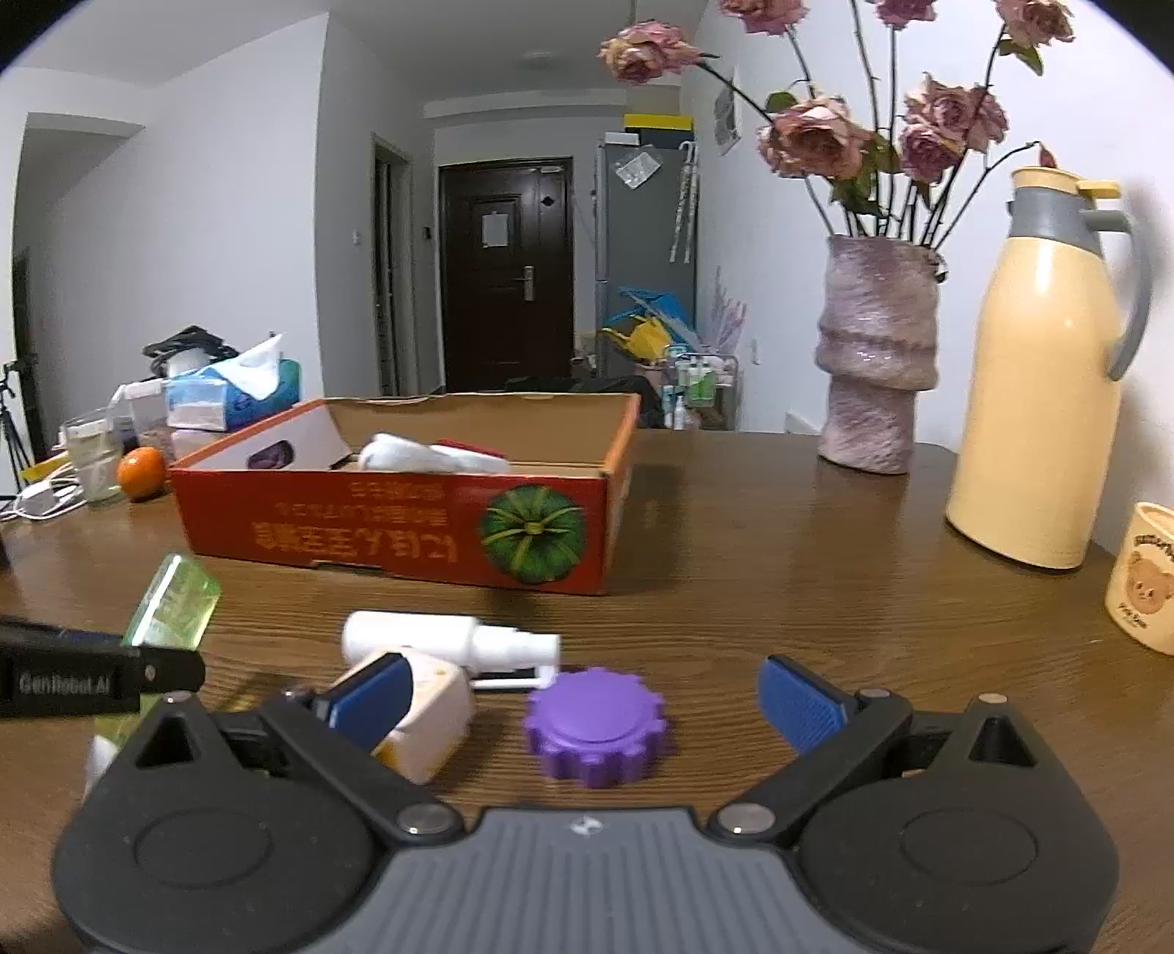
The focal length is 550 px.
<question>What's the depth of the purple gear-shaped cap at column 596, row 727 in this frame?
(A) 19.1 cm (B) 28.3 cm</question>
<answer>A</answer>
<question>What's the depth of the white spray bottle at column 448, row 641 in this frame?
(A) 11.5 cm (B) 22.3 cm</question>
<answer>B</answer>
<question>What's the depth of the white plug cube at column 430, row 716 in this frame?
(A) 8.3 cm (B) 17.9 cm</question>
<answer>B</answer>
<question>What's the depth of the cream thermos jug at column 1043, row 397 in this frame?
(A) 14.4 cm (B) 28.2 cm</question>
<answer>B</answer>
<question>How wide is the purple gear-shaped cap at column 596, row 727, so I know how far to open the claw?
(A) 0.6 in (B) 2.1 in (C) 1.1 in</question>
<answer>B</answer>
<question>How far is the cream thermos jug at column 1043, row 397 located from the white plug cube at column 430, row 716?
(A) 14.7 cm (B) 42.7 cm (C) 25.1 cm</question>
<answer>B</answer>
